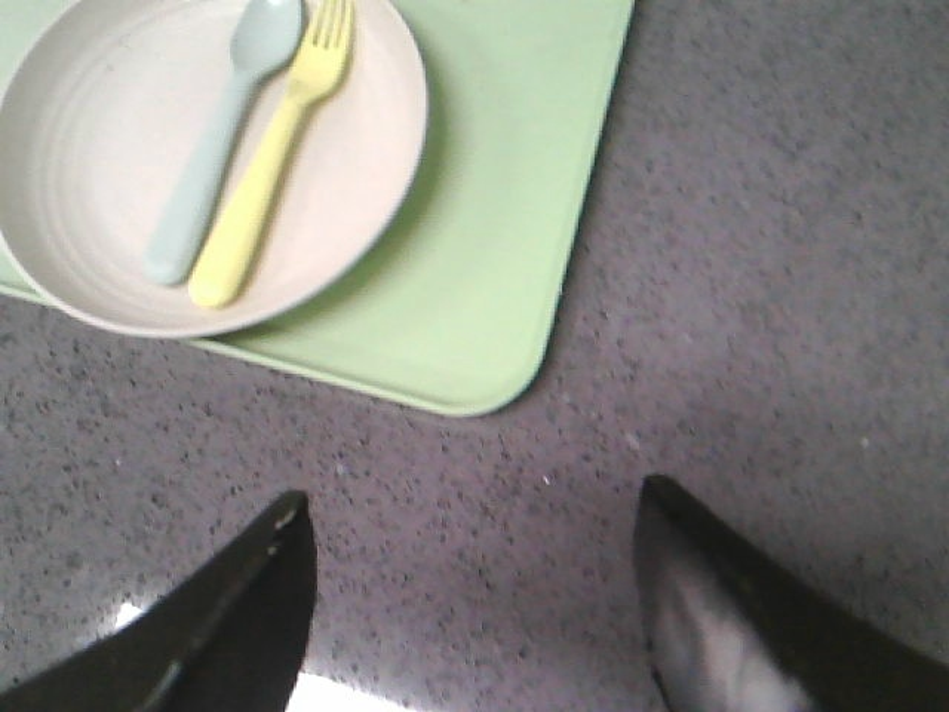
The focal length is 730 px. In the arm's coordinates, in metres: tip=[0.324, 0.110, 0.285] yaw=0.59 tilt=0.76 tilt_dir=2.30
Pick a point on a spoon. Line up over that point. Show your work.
Spoon: pixel (269, 30)
Going straight down, the gripper lands at: (548, 598)
Error right in the image ~ -0.119 m
Error up in the image ~ 0.260 m
Image right, in the arm's axes = (cos(yaw), sin(yaw)) = (cos(0.59), sin(0.59)) = (0.831, 0.556)
Image up, in the arm's axes = (-sin(yaw), cos(yaw)) = (-0.556, 0.831)
Move = error right * image right + error up * image up = -0.119 * (0.831, 0.556) + 0.260 * (-0.556, 0.831) = (-0.243, 0.150) m
Target = tip + move = (0.324, 0.110) + (-0.243, 0.150) = (0.081, 0.260) m
Length of the move = sqrt((-0.243)**2 + 0.150**2) = 0.286 m
Lined up already (within 0.02 m)? 0.286 >= 0.02, so no
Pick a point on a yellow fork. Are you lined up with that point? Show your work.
Yellow fork: pixel (318, 67)
Going straight down, the gripper lands at: (548, 598)
Error right in the image ~ -0.095 m
Error up in the image ~ 0.241 m
Image right, in the arm's axes = (cos(yaw), sin(yaw)) = (cos(0.59), sin(0.59)) = (0.831, 0.556)
Image up, in the arm's axes = (-sin(yaw), cos(yaw)) = (-0.556, 0.831)
Move = error right * image right + error up * image up = -0.095 * (0.831, 0.556) + 0.241 * (-0.556, 0.831) = (-0.213, 0.147) m
Target = tip + move = (0.324, 0.110) + (-0.213, 0.147) = (0.111, 0.257) m
Length of the move = sqrt((-0.213)**2 + 0.147**2) = 0.259 m
Lined up (within 0.02 m)? 0.259 >= 0.02, so no
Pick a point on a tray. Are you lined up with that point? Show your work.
Tray: pixel (436, 325)
Going straight down, the gripper lands at: (548, 598)
Error right in the image ~ -0.040 m
Error up in the image ~ 0.109 m
Image right, in the arm's axes = (cos(yaw), sin(yaw)) = (cos(0.59), sin(0.59)) = (0.831, 0.556)
Image up, in the arm's axes = (-sin(yaw), cos(yaw)) = (-0.556, 0.831)
Move = error right * image right + error up * image up = -0.040 * (0.831, 0.556) + 0.109 * (-0.556, 0.831) = (-0.094, 0.068) m
Target = tip + move = (0.324, 0.110) + (-0.094, 0.068) = (0.230, 0.178) m
Length of the move = sqrt((-0.094)**2 + 0.068**2) = 0.116 m
Lined up (within 0.02 m)? 0.116 >= 0.02, so no
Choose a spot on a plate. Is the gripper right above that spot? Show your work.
Plate: pixel (110, 100)
Going straight down, the gripper lands at: (548, 598)
Error right in the image ~ -0.197 m
Error up in the image ~ 0.231 m
Image right, in the arm's axes = (cos(yaw), sin(yaw)) = (cos(0.59), sin(0.59)) = (0.831, 0.556)
Image up, in the arm's axes = (-sin(yaw), cos(yaw)) = (-0.556, 0.831)
Move = error right * image right + error up * image up = -0.197 * (0.831, 0.556) + 0.231 * (-0.556, 0.831) = (-0.292, 0.082) m
Target = tip + move = (0.324, 0.110) + (-0.292, 0.082) = (0.032, 0.192) m
Length of the move = sqrt((-0.292)**2 + 0.082**2) = 0.303 m
Lined up (within 0.02 m)? 0.303 >= 0.02, so no
